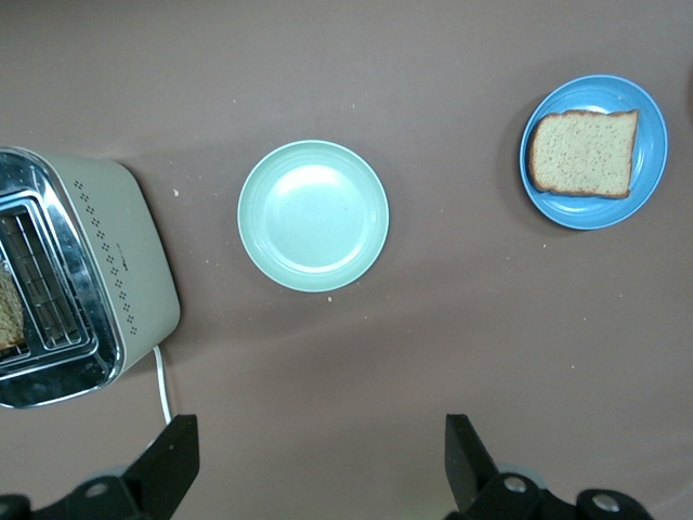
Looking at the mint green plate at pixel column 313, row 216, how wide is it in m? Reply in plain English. That'd be about 0.200 m.
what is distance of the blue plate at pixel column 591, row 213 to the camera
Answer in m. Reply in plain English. 0.569 m.
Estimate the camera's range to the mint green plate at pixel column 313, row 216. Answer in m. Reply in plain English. Its depth is about 0.567 m.
